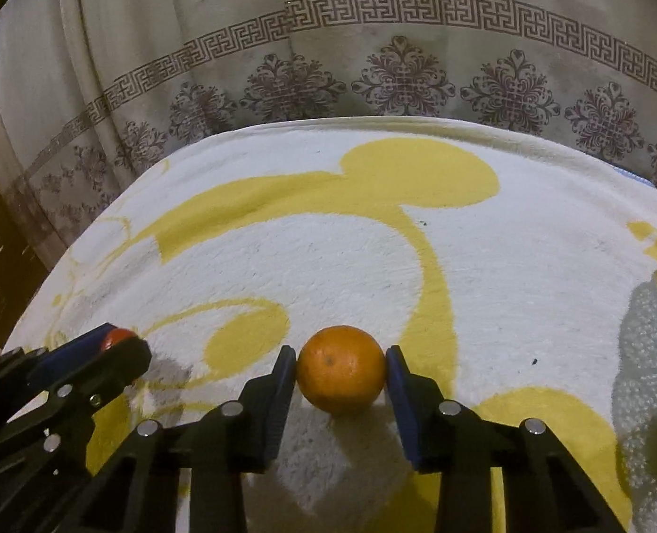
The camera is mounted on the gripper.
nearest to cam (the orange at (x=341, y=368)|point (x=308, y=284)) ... the orange at (x=341, y=368)
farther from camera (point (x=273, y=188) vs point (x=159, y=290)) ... point (x=273, y=188)
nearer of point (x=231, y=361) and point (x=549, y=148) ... point (x=231, y=361)
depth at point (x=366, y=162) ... 10.4 inches
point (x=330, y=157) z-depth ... 11.2 inches
